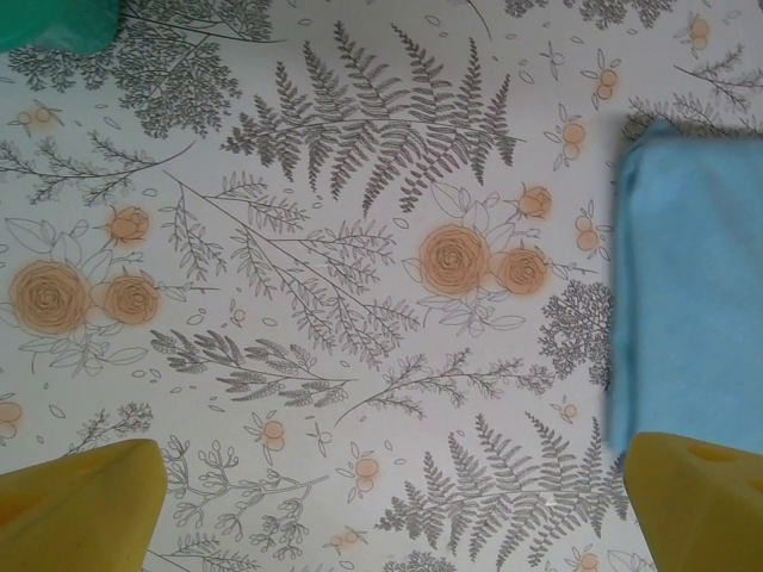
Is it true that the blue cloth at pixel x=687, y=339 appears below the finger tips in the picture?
No
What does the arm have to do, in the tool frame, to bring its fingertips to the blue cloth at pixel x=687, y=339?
Right 17.1 cm, down 7.1 cm, forward 15.6 cm
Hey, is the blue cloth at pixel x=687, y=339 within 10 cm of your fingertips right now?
No
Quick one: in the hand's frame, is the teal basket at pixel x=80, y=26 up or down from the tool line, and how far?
Up 8.6 cm
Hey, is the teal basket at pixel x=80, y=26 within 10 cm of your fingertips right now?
No
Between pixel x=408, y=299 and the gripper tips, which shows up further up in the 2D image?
Pixel x=408, y=299
